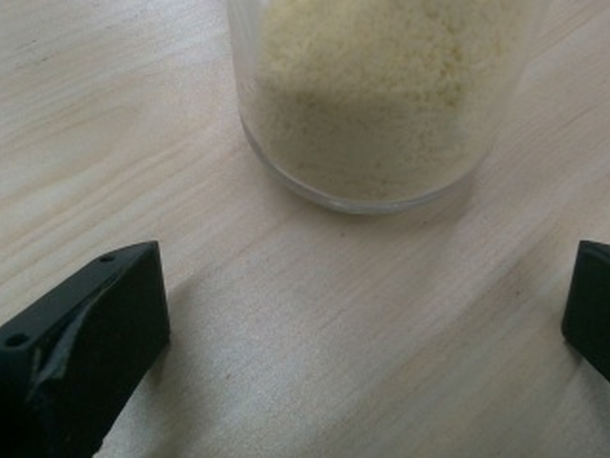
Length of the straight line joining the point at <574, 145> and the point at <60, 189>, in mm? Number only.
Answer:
192
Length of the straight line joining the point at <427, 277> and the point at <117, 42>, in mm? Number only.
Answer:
162
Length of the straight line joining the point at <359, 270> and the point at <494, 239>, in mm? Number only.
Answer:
49
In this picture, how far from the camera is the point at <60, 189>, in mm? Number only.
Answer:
151
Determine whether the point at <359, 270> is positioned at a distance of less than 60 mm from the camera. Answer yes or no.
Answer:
No.
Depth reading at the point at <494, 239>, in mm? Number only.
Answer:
140
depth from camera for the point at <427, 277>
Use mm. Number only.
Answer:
135
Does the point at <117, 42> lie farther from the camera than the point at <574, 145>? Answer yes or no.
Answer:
Yes.
